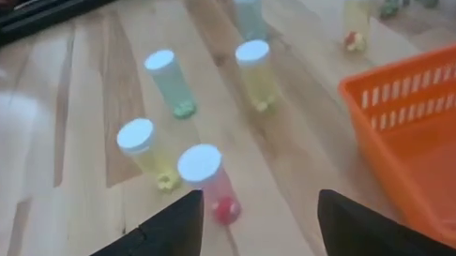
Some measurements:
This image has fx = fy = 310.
Ignoring left-right and up-down, how far ahead of the fingers along the approach axis is the basket at (438, 157)?
3.8in.

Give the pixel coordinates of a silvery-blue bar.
No silvery-blue bar visible.

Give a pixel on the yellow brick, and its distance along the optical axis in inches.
No yellow brick in view.

